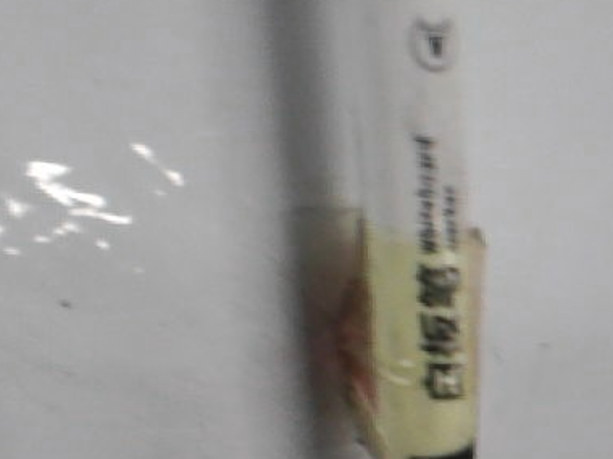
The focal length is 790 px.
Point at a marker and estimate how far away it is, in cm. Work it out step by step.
Location: (415, 403)
Edges: (366, 351), (477, 353)
Span in pixels = √((477 - 366)² + (353 - 351)²) = 111 px
True span ≈ 1.7 cm
Depth = focal length · true span / span in pixels = 790 · 1.7 / 111 = 12.1 cm
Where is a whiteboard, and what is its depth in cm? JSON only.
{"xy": [125, 189], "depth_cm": 10.7}
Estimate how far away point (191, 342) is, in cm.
11.9
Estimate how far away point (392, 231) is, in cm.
10.9
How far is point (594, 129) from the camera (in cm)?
15.7
